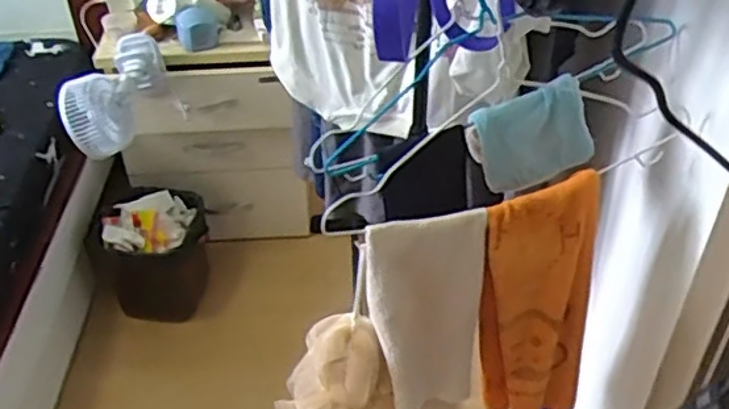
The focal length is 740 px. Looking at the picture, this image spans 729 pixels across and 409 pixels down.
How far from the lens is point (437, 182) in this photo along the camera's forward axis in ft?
3.510

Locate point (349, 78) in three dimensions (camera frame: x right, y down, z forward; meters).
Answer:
(-0.021, -0.174, 1.018)

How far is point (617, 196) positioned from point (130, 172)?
1140 mm

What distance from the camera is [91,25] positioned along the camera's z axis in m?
1.637

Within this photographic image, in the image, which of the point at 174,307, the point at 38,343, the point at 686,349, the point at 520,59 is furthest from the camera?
the point at 174,307

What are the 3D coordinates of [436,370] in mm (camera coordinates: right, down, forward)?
(79, 185, 836)

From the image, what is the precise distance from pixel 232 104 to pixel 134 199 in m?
0.337

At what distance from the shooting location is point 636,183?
94.2cm

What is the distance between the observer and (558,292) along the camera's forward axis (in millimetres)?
854

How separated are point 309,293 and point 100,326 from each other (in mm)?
512

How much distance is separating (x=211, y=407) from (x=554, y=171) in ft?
3.480

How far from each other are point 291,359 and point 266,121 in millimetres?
563

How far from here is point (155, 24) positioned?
1.561 m

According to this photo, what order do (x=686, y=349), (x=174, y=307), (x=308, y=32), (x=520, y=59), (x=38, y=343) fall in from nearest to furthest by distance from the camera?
1. (x=686, y=349)
2. (x=520, y=59)
3. (x=308, y=32)
4. (x=38, y=343)
5. (x=174, y=307)

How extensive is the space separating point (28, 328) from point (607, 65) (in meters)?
1.177

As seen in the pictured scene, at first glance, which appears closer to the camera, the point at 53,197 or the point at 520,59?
the point at 520,59

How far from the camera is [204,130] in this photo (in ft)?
5.424

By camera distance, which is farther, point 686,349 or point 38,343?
point 38,343

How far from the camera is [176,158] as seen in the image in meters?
1.738

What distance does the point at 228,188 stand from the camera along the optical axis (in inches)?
71.36

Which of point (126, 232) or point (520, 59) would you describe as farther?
point (126, 232)

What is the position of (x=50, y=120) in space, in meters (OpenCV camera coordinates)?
(-0.684, -0.183, 1.583)

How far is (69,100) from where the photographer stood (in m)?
1.368
